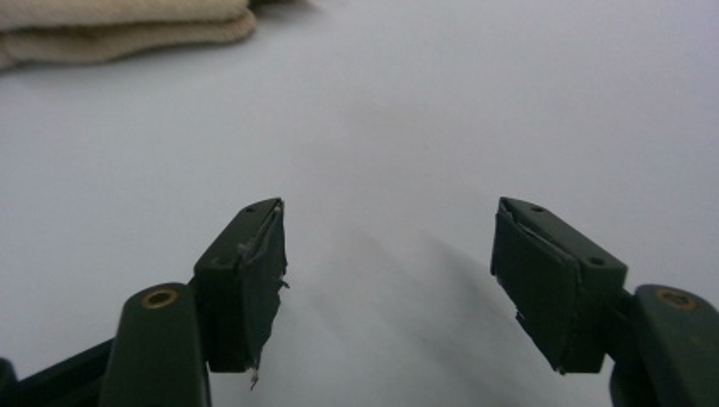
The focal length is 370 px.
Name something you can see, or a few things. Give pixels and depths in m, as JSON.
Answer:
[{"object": "beige glove", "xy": [128, 29], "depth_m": 0.203}]

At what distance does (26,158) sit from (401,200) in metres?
0.17

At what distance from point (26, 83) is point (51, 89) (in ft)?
0.05

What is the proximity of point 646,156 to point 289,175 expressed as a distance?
162 millimetres

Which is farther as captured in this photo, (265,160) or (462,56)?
(462,56)

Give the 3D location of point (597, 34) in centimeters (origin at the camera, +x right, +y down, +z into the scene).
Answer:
(13.9, -9.8, 21.2)

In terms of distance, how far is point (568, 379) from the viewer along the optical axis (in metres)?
0.11

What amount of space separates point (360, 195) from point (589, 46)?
0.537 feet

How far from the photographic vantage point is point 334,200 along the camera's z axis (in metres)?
0.15

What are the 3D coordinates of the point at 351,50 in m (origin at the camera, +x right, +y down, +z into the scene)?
(-0.004, -0.085, 0.204)

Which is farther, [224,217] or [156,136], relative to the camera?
[156,136]

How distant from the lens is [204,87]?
19.1 cm

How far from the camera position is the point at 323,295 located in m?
0.14

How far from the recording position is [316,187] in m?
0.16

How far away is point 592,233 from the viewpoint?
0.15 meters

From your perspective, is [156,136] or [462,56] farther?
[462,56]

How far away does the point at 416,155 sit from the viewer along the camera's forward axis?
16.7 cm

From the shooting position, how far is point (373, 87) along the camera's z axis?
0.621 ft
